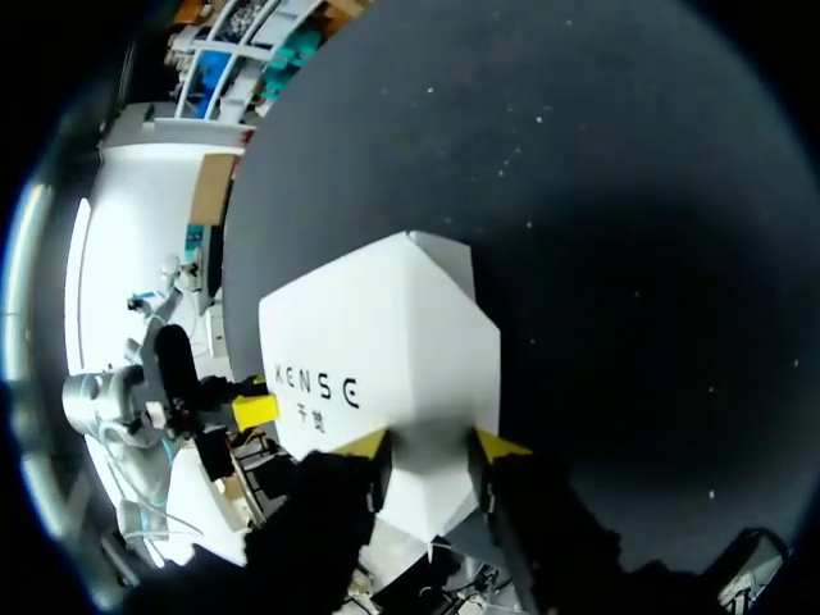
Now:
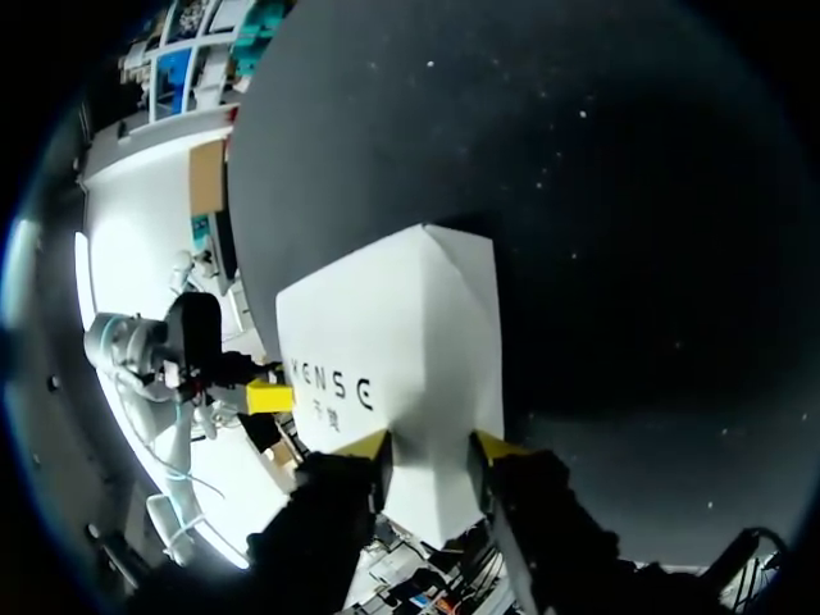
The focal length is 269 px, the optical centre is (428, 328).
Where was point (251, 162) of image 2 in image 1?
[259, 177]
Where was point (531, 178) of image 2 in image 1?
[503, 188]
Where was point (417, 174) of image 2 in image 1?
[407, 189]
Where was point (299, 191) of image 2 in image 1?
[298, 205]
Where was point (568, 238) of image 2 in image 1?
[533, 236]
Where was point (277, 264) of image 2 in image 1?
[261, 277]
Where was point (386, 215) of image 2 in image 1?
[373, 225]
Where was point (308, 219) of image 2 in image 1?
[300, 232]
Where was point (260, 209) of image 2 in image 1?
[257, 223]
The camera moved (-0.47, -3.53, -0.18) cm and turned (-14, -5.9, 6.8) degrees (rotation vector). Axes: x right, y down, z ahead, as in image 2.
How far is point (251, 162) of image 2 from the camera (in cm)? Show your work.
In image 1: (259, 177)
Lens distortion: too large to triangulate
Depth ~ 31.4 cm
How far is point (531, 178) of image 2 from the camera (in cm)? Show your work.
In image 1: (503, 188)
Lens distortion: too large to triangulate
Depth ~ 9.0 cm
